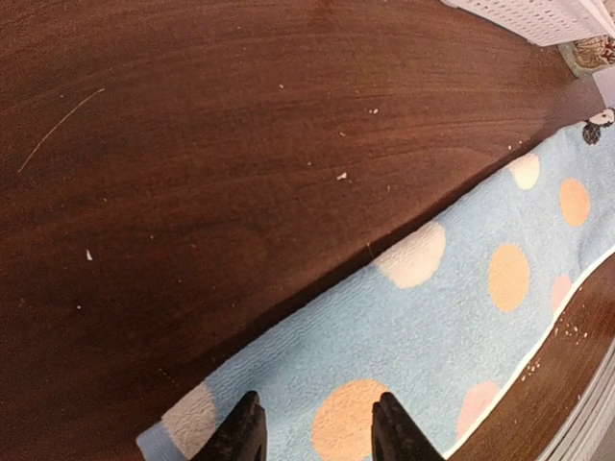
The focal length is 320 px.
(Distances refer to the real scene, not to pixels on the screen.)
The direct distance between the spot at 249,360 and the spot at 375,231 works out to 0.09 m.
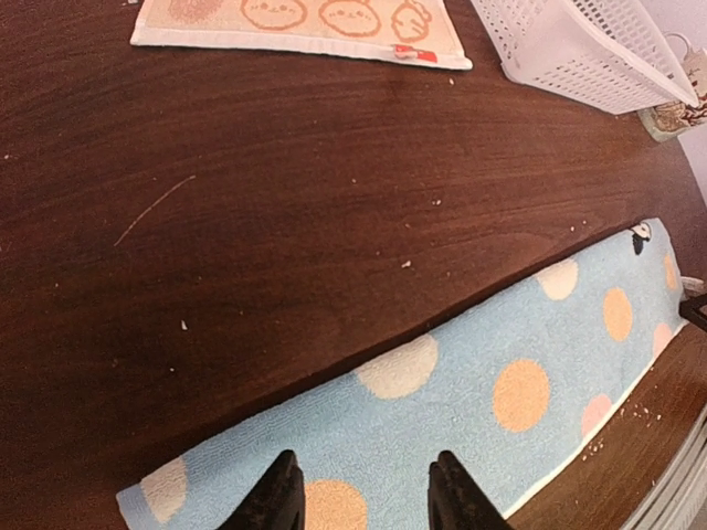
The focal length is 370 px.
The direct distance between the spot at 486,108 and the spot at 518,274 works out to 0.13 m.
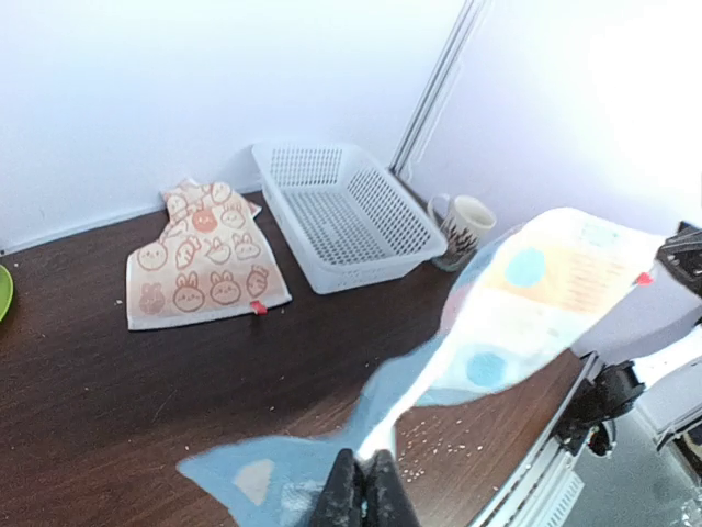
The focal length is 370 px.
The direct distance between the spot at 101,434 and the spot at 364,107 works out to 0.80 m.
